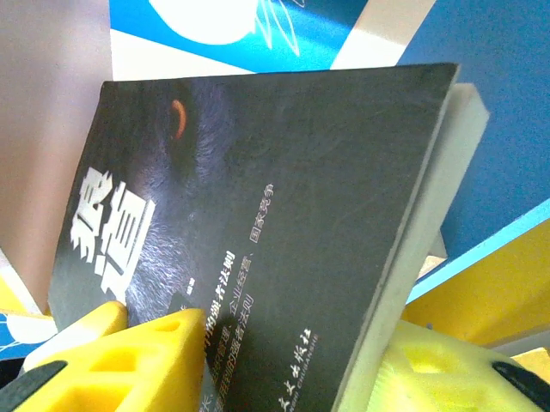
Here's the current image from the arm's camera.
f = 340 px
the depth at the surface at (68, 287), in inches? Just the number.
7.4
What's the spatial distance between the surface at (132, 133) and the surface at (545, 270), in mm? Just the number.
315
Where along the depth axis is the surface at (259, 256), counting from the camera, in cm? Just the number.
8.1
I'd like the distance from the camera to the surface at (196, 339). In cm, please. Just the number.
7.7
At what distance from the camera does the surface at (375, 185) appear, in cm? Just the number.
6.1
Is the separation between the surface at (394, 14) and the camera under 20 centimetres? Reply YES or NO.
NO
